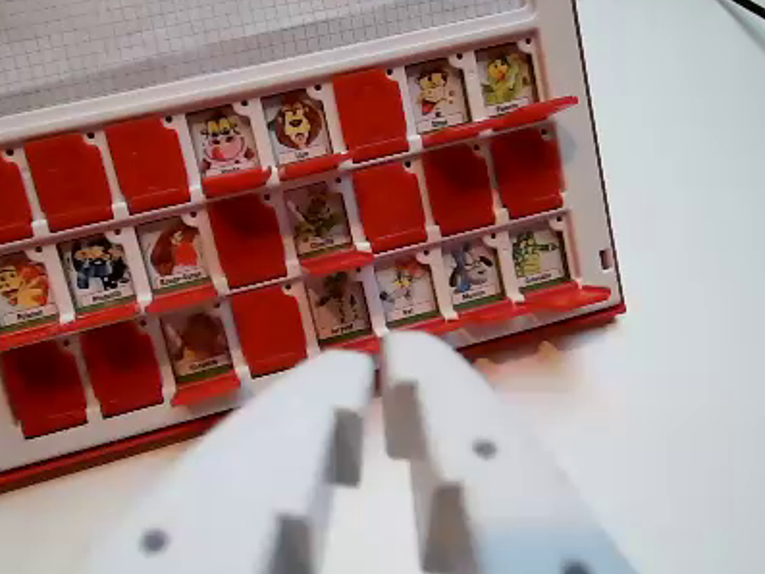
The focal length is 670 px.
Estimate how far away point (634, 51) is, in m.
0.43
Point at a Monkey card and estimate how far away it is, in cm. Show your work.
Position in the image: (295, 114)
Edges: (289, 93), (305, 159)
Size in the image = √((305 − 289)² + (159 − 93)²) = 68 px
Physical size ≈ 2.8 cm
Depth = focal length × physical size ÷ size in the image = 670 × 2.8 ÷ 68 = 27.6 cm
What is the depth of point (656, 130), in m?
0.39
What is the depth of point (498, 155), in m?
0.29
